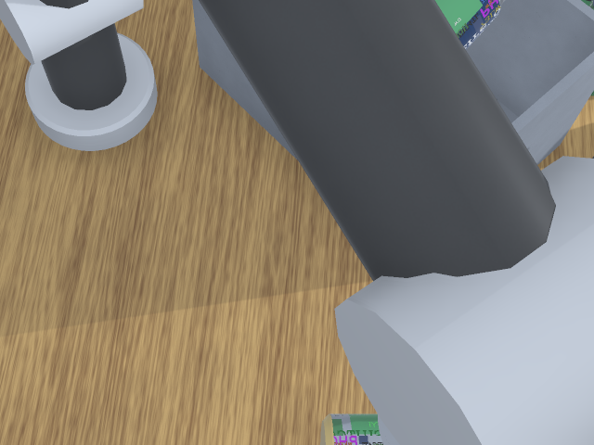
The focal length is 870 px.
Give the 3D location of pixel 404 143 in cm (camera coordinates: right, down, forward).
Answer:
(3.4, -2.5, 27.9)

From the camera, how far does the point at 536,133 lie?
70.8cm

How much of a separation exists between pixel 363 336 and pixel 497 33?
1.833 feet

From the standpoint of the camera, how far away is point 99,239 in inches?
30.83

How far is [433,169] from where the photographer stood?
27.9 centimetres

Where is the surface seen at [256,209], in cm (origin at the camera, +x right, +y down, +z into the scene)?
(-3.7, -1.2, 80.2)

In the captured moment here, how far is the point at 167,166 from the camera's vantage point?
817 millimetres

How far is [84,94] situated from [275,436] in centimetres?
34.3

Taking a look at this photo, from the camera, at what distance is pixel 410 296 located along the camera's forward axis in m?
0.280

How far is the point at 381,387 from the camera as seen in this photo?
1.047 feet

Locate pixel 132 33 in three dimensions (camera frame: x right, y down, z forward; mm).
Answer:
(-167, -192, 880)

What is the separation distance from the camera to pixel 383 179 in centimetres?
28.3

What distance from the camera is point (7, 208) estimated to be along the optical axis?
2.601ft

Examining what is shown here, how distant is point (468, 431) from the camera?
0.860 feet
